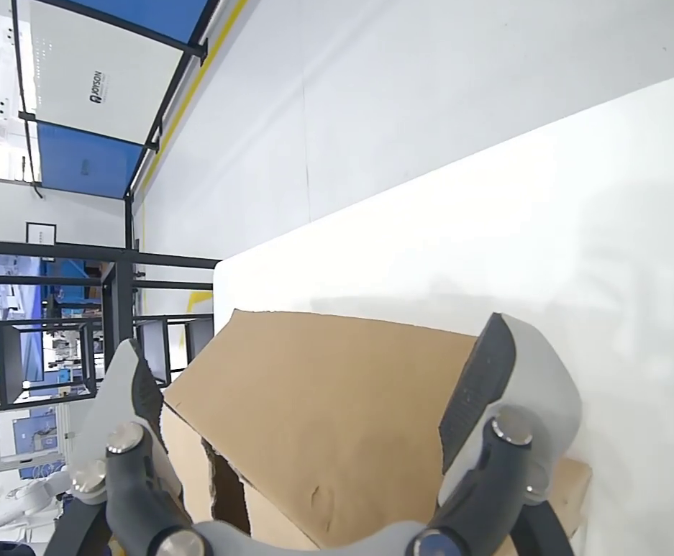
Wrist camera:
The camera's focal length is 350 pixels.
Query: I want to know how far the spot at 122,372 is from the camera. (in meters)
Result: 0.095 m
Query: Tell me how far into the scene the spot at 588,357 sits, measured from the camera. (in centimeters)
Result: 18.7 cm
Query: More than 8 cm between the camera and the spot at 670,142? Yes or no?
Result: yes
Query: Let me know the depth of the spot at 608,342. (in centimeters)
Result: 18.1 cm
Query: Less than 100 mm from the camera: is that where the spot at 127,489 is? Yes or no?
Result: yes
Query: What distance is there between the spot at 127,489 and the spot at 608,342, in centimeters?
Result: 22.0 cm
